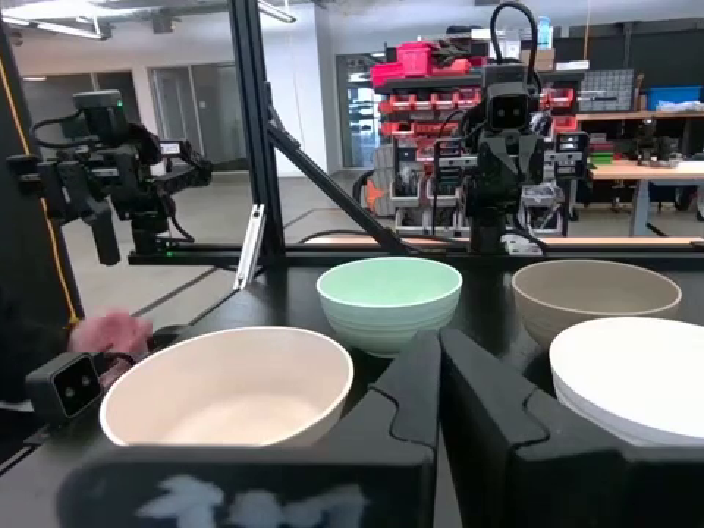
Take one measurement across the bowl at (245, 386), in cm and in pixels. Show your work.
True size ≈ 16.7 cm
Edges: (112, 387), (348, 387)
Apparent size = 348 − 112 = 236 px
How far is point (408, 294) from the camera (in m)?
0.548
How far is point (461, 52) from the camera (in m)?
2.447
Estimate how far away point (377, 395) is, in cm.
7.1
